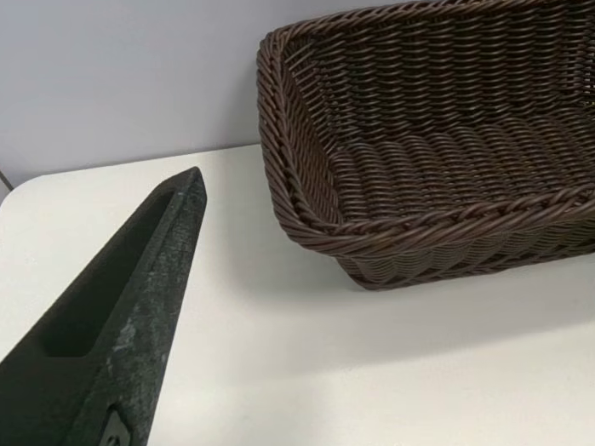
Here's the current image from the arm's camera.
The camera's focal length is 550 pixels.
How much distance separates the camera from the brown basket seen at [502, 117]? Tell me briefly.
In camera coordinates, the brown basket seen at [502, 117] has a depth of 422 millimetres.
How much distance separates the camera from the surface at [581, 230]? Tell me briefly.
In camera coordinates, the surface at [581, 230] has a depth of 304 millimetres.
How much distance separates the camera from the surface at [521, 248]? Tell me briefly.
In camera coordinates, the surface at [521, 248] has a depth of 319 millimetres.
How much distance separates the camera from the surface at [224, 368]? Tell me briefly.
In camera coordinates, the surface at [224, 368] has a depth of 337 millimetres.
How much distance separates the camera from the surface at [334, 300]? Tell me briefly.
In camera coordinates, the surface at [334, 300] has a depth of 353 millimetres.
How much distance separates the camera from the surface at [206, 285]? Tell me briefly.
In camera coordinates, the surface at [206, 285] has a depth of 378 millimetres.
